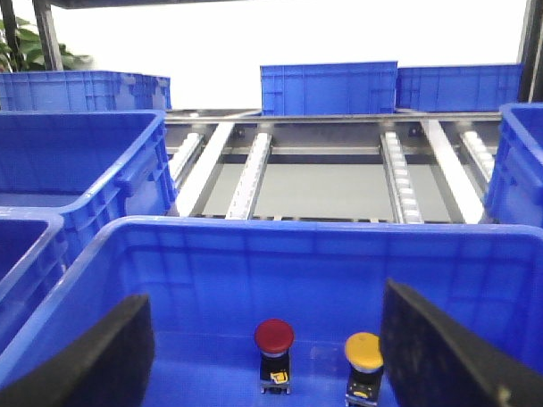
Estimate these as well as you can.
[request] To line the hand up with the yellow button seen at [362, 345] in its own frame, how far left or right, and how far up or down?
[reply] 9.2 cm to the right, then 19.6 cm down
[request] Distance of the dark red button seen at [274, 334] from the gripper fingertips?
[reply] 32.7 cm
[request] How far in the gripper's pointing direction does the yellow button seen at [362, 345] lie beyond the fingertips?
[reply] 23.7 cm
